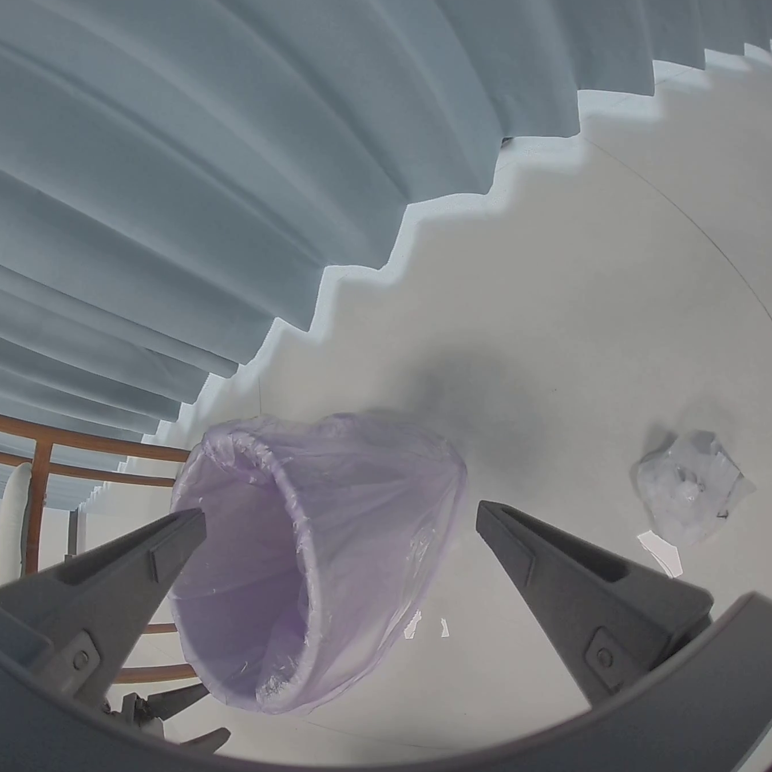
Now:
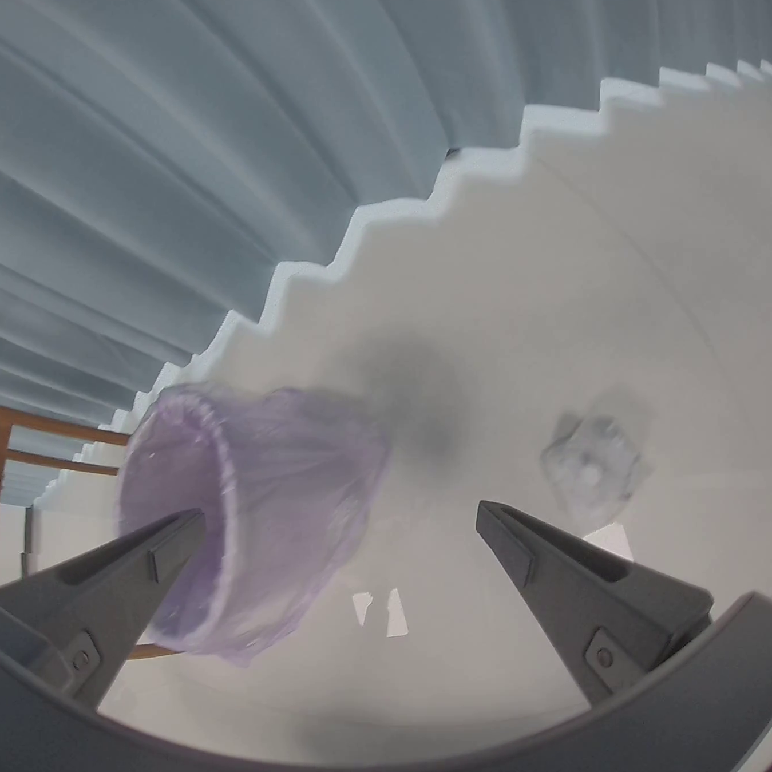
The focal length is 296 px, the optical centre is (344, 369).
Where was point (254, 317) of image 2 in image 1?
[303, 325]
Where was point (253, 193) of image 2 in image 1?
[302, 192]
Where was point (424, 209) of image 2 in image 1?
[483, 204]
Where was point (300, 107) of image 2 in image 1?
[347, 98]
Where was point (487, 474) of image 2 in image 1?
[571, 492]
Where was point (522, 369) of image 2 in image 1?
[605, 377]
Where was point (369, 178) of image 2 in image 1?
[421, 173]
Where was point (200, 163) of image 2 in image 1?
[243, 162]
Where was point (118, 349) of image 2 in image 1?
[160, 361]
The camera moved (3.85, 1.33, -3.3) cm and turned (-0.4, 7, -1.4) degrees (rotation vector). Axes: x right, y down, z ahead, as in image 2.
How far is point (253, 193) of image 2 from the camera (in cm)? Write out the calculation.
Match in image 1: (302, 192)
Lens distortion: too large to triangulate
Depth ~ 38.5 cm
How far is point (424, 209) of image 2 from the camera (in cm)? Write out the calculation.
Match in image 1: (483, 204)
Lens distortion: too large to triangulate
Depth ~ 47.5 cm
